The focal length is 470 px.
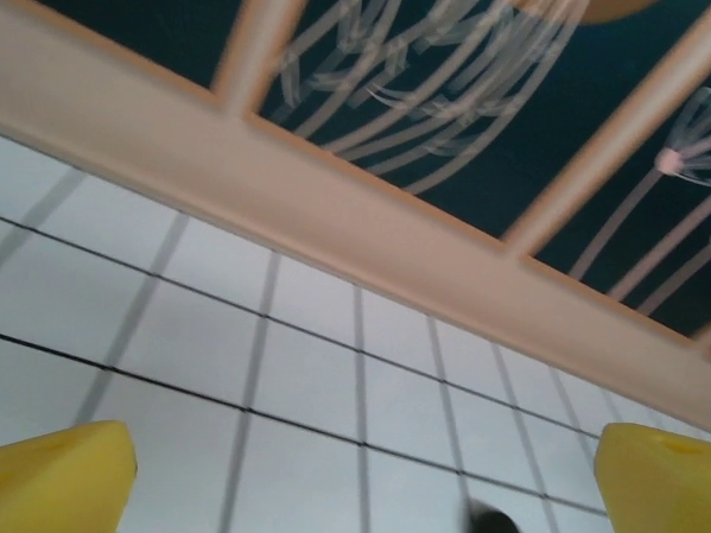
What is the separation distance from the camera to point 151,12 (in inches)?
15.78

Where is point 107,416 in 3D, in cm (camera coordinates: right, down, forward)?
(-15.8, 9.5, 29.5)

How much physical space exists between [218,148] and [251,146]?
0.033 m

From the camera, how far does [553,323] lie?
2.057ft

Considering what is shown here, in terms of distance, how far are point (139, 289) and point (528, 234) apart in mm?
412

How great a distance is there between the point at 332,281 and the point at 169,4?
299 mm

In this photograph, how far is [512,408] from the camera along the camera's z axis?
0.518 metres

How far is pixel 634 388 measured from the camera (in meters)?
0.697

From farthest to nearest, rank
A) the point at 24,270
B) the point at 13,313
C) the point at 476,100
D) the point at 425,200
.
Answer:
the point at 425,200
the point at 476,100
the point at 24,270
the point at 13,313

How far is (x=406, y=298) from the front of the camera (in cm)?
57.0

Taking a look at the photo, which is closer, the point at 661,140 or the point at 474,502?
the point at 474,502

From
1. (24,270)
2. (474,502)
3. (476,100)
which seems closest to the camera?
(24,270)

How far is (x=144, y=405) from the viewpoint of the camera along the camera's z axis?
313mm

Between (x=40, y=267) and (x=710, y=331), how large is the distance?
2.596 feet

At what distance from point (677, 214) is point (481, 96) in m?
0.278

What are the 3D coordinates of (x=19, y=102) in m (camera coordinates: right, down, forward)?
(-0.318, -0.155, 0.445)

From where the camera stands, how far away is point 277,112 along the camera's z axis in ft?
1.487

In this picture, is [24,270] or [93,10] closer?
[24,270]

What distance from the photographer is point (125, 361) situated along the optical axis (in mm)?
328

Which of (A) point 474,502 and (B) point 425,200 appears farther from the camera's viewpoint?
(B) point 425,200

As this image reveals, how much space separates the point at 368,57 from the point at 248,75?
111mm

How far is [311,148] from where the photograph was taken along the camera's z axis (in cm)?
47.6

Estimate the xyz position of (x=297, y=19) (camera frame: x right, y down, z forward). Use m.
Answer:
(-0.050, -0.212, 0.405)
